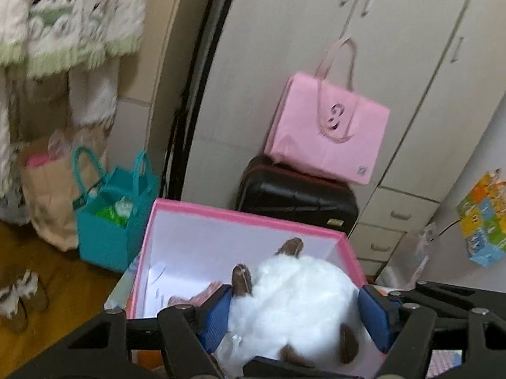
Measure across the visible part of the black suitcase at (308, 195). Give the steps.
Real size ≈ 35.4 cm
Edge pixels: (241, 180), (356, 206)
Size in pixels = sqrt((356 - 241)^2 + (206 - 180)^2) = 118 px
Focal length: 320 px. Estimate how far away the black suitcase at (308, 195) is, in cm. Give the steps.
Distance from the camera = focal length * real size / size in pixels = 320 * 35.4 / 118 = 96.0 cm
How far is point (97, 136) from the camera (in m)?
0.886
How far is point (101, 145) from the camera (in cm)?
90.6
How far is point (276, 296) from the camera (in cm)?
14.1
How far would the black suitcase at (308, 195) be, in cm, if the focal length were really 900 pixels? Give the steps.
Distance from the camera = focal length * real size / size in pixels = 900 * 35.4 / 118 = 270.0 cm
